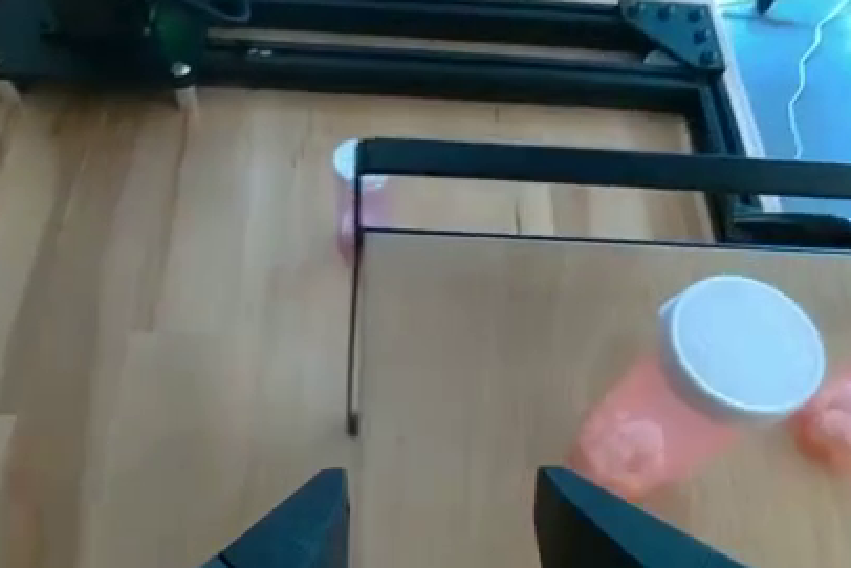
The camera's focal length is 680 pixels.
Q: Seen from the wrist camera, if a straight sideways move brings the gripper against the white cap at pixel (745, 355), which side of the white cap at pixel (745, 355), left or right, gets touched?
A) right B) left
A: B) left
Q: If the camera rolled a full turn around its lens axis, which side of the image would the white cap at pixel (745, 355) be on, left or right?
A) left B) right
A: B) right
